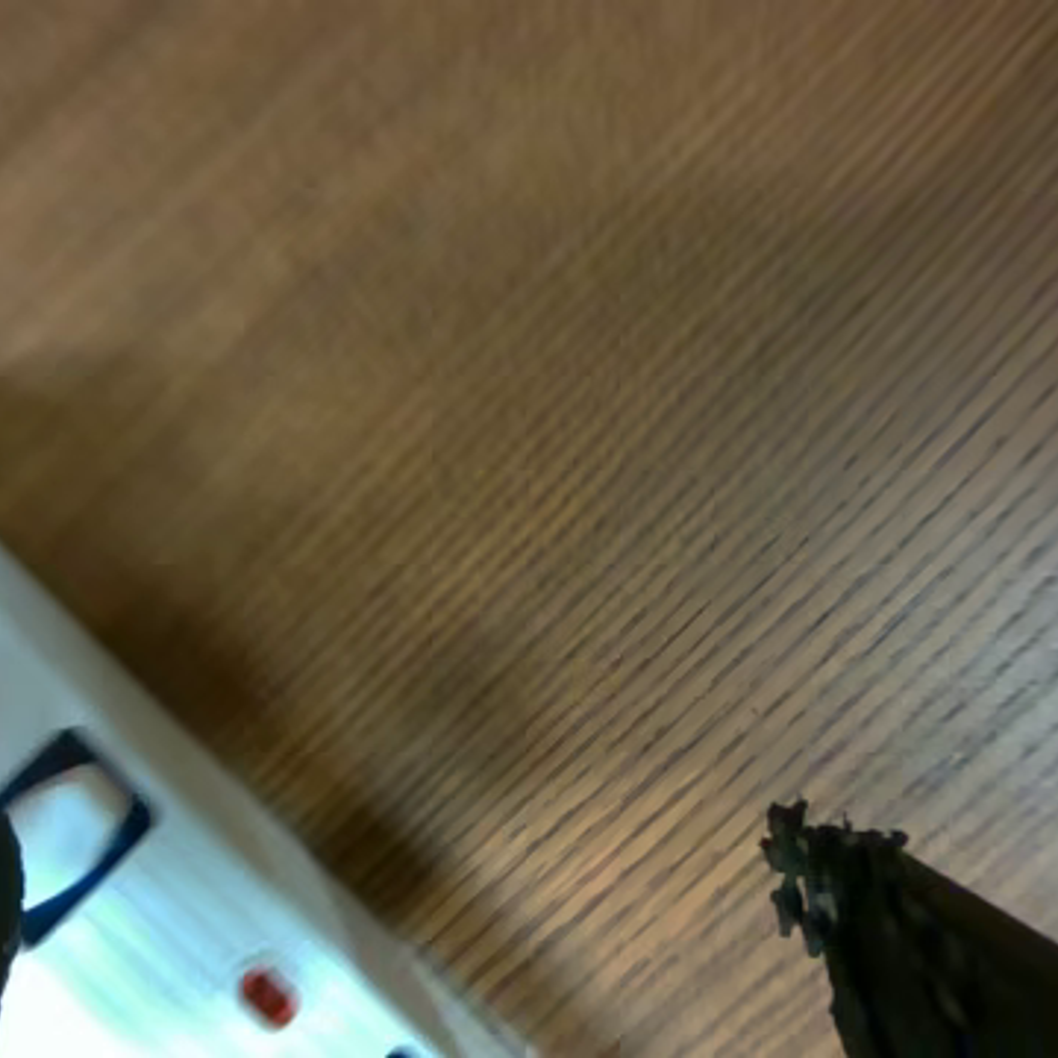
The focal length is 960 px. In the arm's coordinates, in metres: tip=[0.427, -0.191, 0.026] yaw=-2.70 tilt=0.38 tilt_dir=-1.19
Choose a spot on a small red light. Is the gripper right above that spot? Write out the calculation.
Small red light: at (271, 1000)
Spot straight below the gripper: (417, 774)
Offset right in the picture ~ -0.017 m
Offset up in the picture ~ -0.021 m
Picture right, in the arm's axes = (cos(yaw), sin(yaw)) = (cos(-2.70), sin(-2.70)) = (-0.904, -0.427)
Picture up, in the arm's axes = (-sin(yaw), cos(yaw)) = (0.427, -0.904)
Move = offset right * picture right + offset up * picture up = -0.017 * (-0.904, -0.427) + (-0.021) * (0.427, -0.904) = (0.006, 0.026) m
Goal = tip + move = (0.427, -0.191) + (0.006, 0.026) = (0.433, -0.165) m
Distance to move = sqrt(0.006**2 + 0.026**2) = 0.027 m
Lined up (within 0.02 m)? 0.027 >= 0.02, so no
